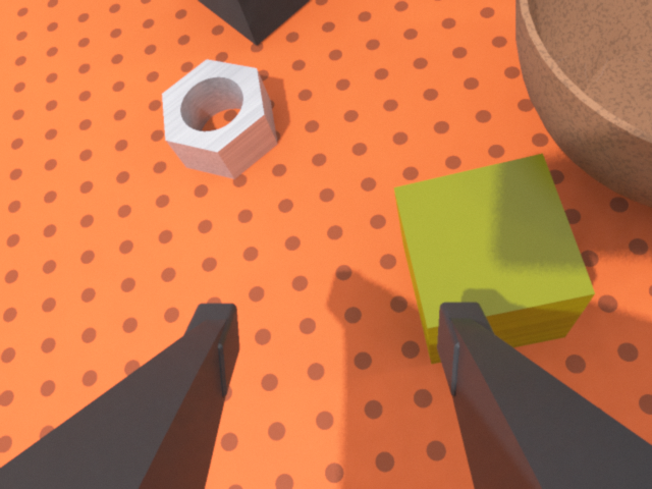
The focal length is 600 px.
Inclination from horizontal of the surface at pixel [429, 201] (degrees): 0°
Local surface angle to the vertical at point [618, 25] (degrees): 43°
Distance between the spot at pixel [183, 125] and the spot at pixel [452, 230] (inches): 4 inches
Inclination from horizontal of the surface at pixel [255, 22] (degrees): 90°
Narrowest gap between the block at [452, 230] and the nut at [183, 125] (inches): 2 inches
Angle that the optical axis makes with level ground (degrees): 64°
